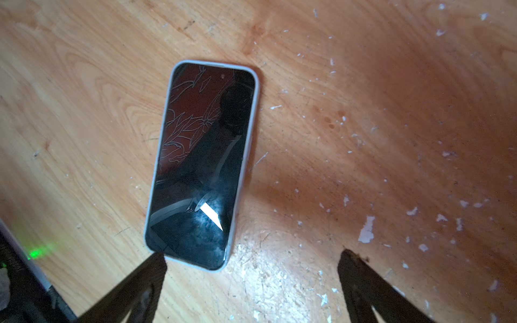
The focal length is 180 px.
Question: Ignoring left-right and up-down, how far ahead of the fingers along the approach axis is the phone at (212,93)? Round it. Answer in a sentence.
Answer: The phone is 9 cm ahead.

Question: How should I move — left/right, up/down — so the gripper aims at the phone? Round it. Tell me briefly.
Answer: 3 cm left and 6 cm up, then it's aligned.

